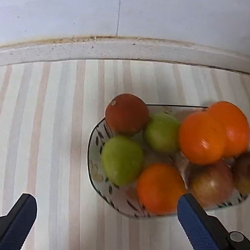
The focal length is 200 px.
Estimate the distance between the camera and the patterned plate at (97, 179). [m] Use a full sentence.
Answer:
The range from the camera to the patterned plate at (97, 179) is 0.255 m.
Edge to edge, how wide is the dark brown-red fruit at (126, 113) (m)? Use a full sentence.
Answer:
The dark brown-red fruit at (126, 113) is roughly 0.053 m across.
How far is the dark brown-red fruit at (126, 113) from where the picture was taken (m)? Use a full sentence.
Answer:
The dark brown-red fruit at (126, 113) has a depth from the camera of 0.239 m.
